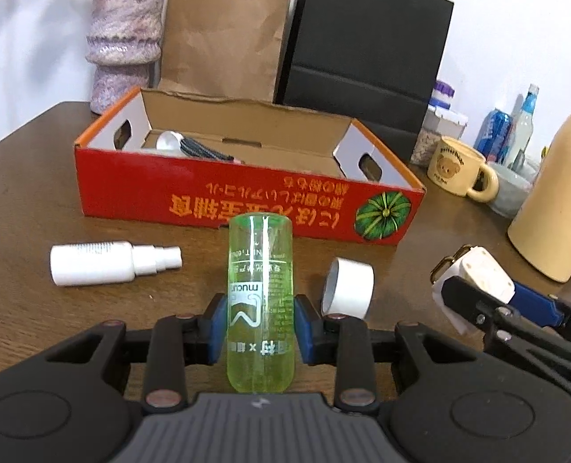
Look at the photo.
The spot at x=283, y=147 appears at a camera distance of 19.6 in.
Out of the spot at x=74, y=451 and the spot at x=63, y=41, closest to the camera is the spot at x=74, y=451.
The spot at x=103, y=308 appears at a camera distance of 7.8 in.
Of the two, the spot at x=409, y=276 and the spot at x=259, y=354, the farther is the spot at x=409, y=276.
Relative to the camera, the spot at x=305, y=404 sits at a depth of 2.3 in.
Taking depth into account, the spot at x=283, y=147 and the spot at x=305, y=404 are 18.4 in apart.
The spot at x=103, y=308 and the spot at x=74, y=451 sit about 7.3 in from each other.
